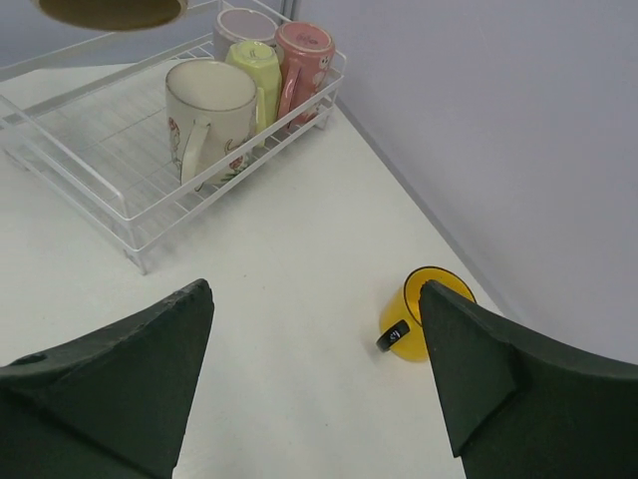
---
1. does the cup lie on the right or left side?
left
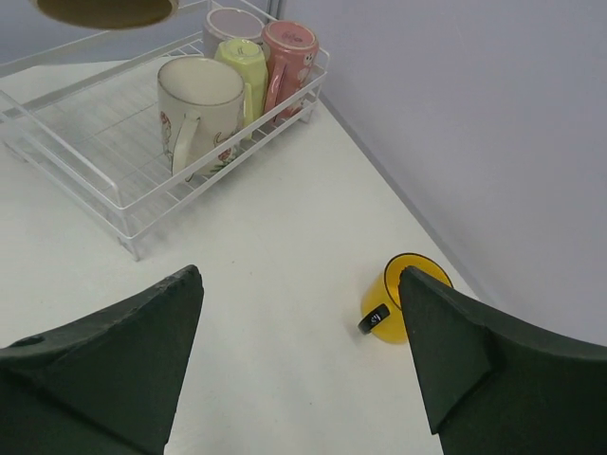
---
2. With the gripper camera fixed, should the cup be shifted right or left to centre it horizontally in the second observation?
right
